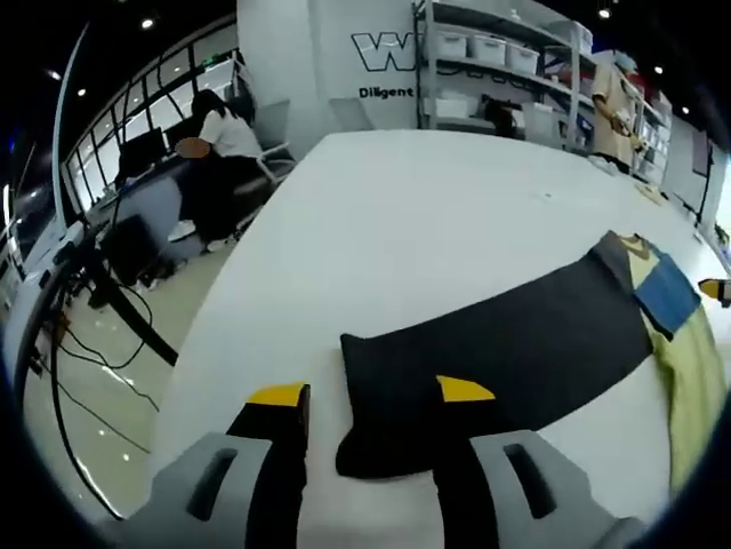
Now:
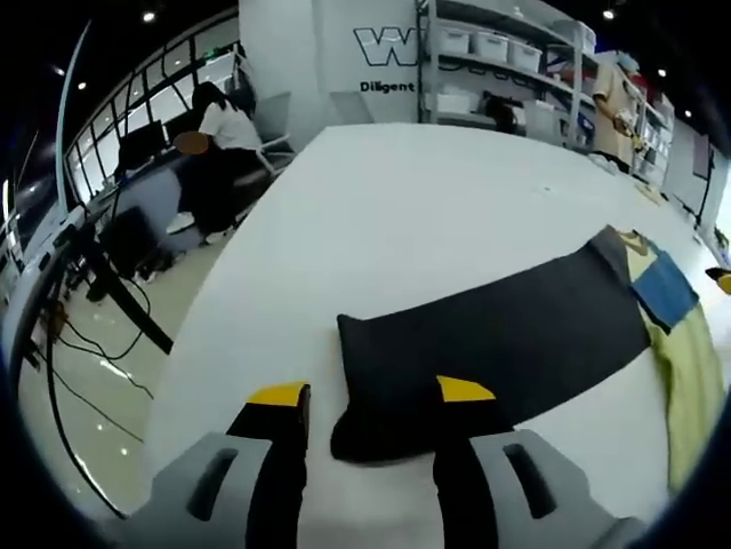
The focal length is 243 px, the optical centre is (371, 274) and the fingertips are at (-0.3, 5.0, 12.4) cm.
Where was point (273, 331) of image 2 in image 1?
[276, 348]
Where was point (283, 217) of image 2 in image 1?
[284, 230]
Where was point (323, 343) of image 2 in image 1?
[327, 363]
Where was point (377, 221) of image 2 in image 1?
[378, 233]
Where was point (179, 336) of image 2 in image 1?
[184, 349]
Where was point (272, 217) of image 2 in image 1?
[274, 228]
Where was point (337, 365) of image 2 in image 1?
[341, 386]
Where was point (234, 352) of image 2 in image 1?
[238, 368]
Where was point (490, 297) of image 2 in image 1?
[500, 309]
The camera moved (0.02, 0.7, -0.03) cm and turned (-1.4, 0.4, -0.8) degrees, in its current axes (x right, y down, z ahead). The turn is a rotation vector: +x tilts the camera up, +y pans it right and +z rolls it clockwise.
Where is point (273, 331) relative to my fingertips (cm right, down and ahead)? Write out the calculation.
Same point in image 1: (276, 348)
Lens distortion: small
With the camera's turn undone = (276, 348) rotated by (1.4, -0.4, 0.8) degrees = (274, 340)
Disparity in y = 340 - 331 = 9 px, too small to triangulate
Estimated depth: about 16.2 cm
Right of the camera: about -7.0 cm
Down from the camera: about 4.1 cm
Offset = (right, down, depth) - fingertips = (-7.0, 4.1, 16.2) - (-0.3, 5.0, 12.4) = (-6.7, -0.9, 3.8) cm
Is that point where the fingertips would close? no
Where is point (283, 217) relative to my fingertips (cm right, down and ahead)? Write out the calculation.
Same point in image 1: (284, 230)
Lens distortion: small
With the camera's turn undone = (284, 230) rotated by (1.4, -0.4, 0.8) degrees = (282, 222)
Disparity in y = 222 - 217 = 5 px, too small to triangulate
Estimated depth: about 27.9 cm
Right of the camera: about -10.7 cm
Down from the camera: about -6.9 cm
Offset = (right, down, depth) - fingertips = (-10.7, -6.9, 27.9) - (-0.3, 5.0, 12.4) = (-10.4, -11.9, 15.5) cm
Is that point where the fingertips would close? no
